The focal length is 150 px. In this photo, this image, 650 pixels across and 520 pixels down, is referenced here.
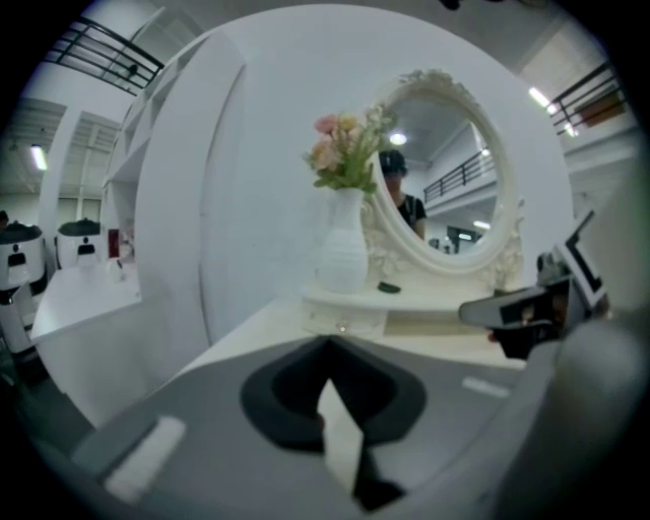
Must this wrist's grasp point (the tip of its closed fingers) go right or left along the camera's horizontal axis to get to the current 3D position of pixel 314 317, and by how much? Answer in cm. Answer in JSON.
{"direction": "left", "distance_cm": 3.1}

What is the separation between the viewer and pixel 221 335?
52.1 cm

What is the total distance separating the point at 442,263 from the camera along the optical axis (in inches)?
13.06

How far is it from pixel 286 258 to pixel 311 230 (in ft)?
0.36

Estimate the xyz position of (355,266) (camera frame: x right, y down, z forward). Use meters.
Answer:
(0.055, 0.011, 0.277)

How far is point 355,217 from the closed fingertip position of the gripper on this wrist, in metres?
0.23

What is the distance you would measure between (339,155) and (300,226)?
0.24m

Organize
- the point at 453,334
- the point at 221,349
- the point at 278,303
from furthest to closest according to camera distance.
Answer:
1. the point at 278,303
2. the point at 453,334
3. the point at 221,349

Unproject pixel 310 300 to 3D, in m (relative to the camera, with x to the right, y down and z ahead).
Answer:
(-0.029, 0.072, 0.272)

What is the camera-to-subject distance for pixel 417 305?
257 mm

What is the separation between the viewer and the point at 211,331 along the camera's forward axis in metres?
0.53

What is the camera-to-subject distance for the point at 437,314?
0.32 meters

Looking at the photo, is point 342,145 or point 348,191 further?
point 348,191

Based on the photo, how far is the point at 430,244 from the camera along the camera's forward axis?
1.107ft

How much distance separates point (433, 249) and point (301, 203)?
371mm

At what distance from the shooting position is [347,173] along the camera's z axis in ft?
0.80

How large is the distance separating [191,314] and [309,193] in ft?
2.02

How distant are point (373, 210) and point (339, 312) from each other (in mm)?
243

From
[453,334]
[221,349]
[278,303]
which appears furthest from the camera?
[278,303]

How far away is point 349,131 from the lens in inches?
7.87

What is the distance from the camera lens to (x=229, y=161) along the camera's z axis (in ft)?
1.42

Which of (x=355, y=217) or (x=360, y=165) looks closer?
(x=360, y=165)

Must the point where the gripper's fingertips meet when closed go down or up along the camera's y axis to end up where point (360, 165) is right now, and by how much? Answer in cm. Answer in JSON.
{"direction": "up", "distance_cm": 21.8}

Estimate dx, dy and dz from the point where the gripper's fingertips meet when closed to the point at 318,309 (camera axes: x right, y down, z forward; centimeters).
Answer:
(-2.3, 3.9, 17.2)

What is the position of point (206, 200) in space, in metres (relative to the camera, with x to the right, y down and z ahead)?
(-0.442, -0.223, 0.462)

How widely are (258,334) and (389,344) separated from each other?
0.842 ft

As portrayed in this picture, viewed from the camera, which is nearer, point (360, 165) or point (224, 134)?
point (360, 165)
